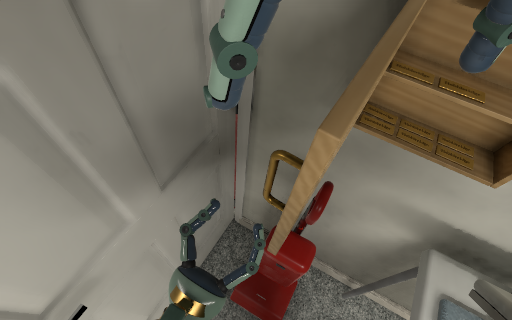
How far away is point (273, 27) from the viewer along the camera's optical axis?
0.614m

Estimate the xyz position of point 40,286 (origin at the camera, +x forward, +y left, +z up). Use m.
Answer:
(0.495, 0.410, -0.241)

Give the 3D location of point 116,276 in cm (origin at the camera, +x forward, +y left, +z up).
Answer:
(72.6, 38.9, -32.5)

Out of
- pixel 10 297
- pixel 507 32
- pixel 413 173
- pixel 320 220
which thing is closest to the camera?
pixel 507 32

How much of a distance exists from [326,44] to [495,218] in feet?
2.120

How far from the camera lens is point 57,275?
0.521 metres

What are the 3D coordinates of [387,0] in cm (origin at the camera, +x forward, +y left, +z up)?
(46.7, -23.6, 28.7)

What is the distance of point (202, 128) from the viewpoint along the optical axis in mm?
761

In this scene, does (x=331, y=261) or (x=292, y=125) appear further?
(x=331, y=261)

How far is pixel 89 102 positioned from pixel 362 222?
0.979 metres

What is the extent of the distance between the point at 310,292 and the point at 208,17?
1521mm

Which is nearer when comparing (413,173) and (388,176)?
(413,173)

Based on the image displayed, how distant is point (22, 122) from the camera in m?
0.337

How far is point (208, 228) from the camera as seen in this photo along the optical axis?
1334mm

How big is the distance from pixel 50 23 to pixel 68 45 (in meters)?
0.031

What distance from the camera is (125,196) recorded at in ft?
1.926

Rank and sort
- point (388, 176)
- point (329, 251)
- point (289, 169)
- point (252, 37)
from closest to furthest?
point (252, 37), point (388, 176), point (289, 169), point (329, 251)

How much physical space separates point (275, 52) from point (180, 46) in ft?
0.823

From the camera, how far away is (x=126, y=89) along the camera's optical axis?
1.498 feet

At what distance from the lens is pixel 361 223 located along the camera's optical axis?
1.032m

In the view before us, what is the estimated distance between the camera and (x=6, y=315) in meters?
0.460

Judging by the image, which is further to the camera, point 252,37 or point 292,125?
point 292,125

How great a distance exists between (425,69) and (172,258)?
104.4 centimetres
